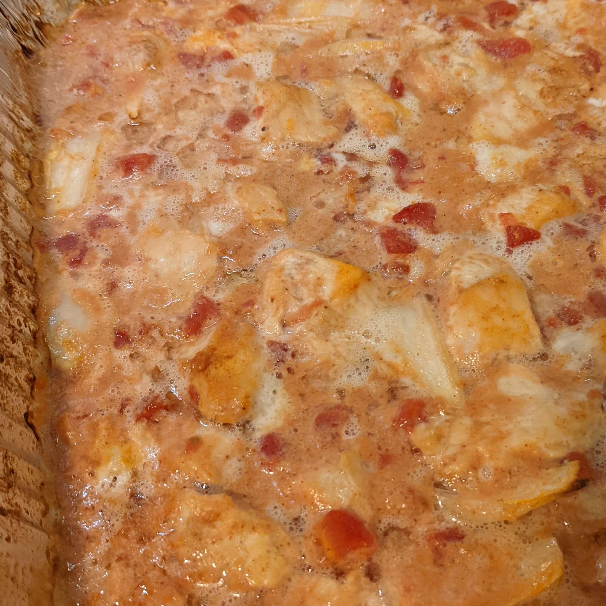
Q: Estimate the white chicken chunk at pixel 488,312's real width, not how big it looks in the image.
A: 3.0 cm
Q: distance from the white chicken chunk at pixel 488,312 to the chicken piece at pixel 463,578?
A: 9.1 cm
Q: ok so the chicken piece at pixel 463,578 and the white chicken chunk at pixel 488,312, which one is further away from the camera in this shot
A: the white chicken chunk
